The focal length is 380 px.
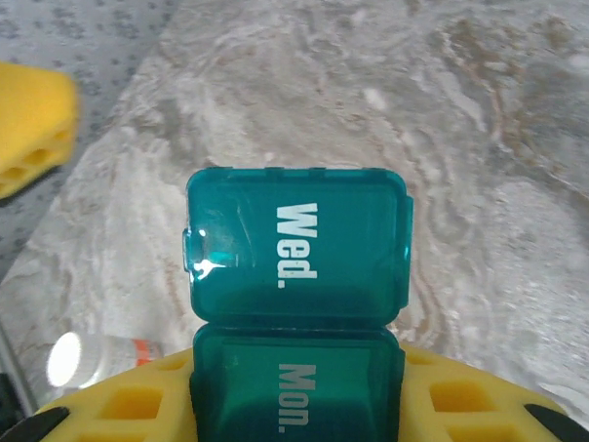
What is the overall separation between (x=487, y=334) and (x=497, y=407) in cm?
19.1

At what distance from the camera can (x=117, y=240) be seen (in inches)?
18.04

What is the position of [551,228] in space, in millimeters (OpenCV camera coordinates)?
(158, 5, 233)

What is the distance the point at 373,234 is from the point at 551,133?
0.253 metres

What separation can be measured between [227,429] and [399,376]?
0.034 meters

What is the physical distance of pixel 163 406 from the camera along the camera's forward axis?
64mm

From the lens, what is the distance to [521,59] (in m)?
0.284

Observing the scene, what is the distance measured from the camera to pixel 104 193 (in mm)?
513

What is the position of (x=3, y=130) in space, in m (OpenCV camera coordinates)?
(-0.101, -0.032, 0.130)

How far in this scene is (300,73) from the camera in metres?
0.402

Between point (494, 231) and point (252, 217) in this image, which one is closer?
point (252, 217)

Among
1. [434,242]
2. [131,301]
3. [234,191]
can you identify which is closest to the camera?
[234,191]

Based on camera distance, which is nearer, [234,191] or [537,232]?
[234,191]

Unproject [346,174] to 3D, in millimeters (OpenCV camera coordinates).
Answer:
(9, -8, 67)

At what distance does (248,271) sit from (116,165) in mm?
524

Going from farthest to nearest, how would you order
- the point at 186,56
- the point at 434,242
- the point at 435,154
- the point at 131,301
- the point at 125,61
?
1. the point at 125,61
2. the point at 186,56
3. the point at 131,301
4. the point at 435,154
5. the point at 434,242

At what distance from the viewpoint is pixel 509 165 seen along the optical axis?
0.260m

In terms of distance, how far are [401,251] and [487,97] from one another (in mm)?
272

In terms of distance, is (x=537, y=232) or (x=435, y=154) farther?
(x=435, y=154)

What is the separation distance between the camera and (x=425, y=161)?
0.293m

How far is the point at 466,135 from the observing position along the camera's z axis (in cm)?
28.4

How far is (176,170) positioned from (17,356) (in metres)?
0.322

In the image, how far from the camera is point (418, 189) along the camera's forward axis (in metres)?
0.287
